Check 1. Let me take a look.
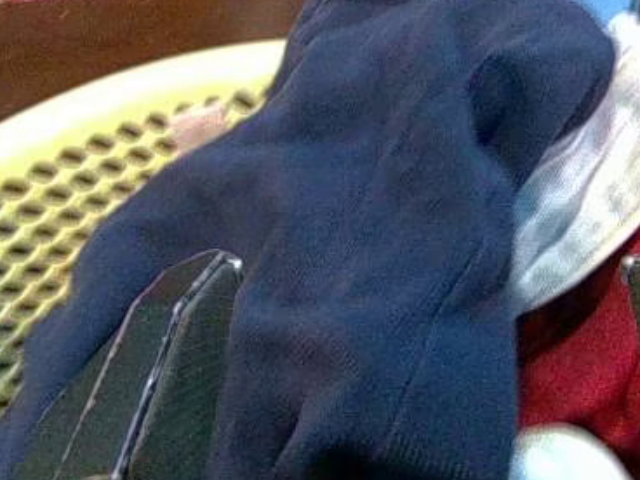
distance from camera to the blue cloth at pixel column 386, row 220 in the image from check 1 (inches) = 6.7
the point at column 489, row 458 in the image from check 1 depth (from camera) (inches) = 5.2
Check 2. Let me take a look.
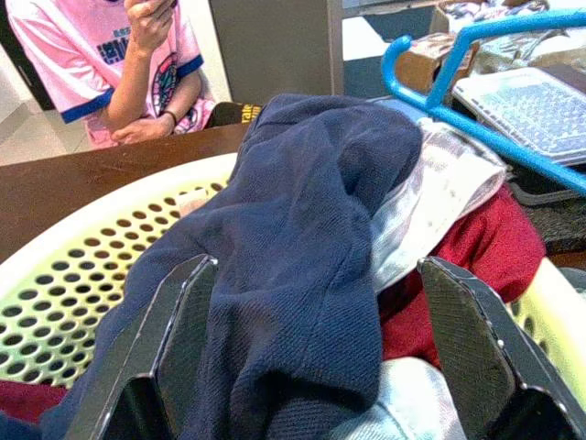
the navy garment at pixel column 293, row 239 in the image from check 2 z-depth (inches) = 6.2
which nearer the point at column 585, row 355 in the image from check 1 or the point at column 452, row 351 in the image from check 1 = point at column 452, row 351 in the image from check 1
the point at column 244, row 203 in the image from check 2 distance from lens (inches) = 7.7
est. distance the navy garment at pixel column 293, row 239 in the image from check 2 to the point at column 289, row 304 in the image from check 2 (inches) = 1.6
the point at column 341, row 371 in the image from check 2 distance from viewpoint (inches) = 4.4
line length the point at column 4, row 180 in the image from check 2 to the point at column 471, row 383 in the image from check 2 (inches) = 23.1
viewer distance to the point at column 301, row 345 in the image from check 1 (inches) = 5.9
